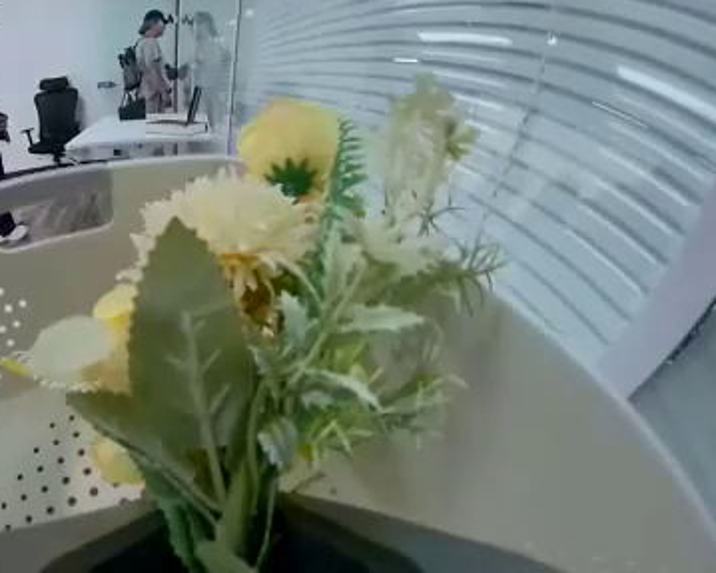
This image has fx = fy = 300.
A straight line from the spot at pixel <499, 490> to the blooms at <260, 236> would be 13.5 cm long.
Between the spot at pixel <445, 500> and the spot at pixel <477, 124>, the distance is 29.8 cm.
Measured point to point, the spot at pixel <481, 444> and the spot at pixel <182, 380> are 11.8 cm apart.
From where the picture was taken, the blooms at <260, 236> is about 9.5 cm away.
Comparing the spot at pixel <182, 380> with the spot at pixel <106, 258>, the object at greater depth is the spot at pixel <106, 258>.
Comparing how far the spot at pixel <124, 494> and the spot at pixel <477, 124> are from the camera, the farther is the spot at pixel <477, 124>.
The distance between the lens and the spot at pixel <499, 490> is 11.0 cm.
Along the camera's viewing axis, the spot at pixel <481, 444> is 11.7 cm out.
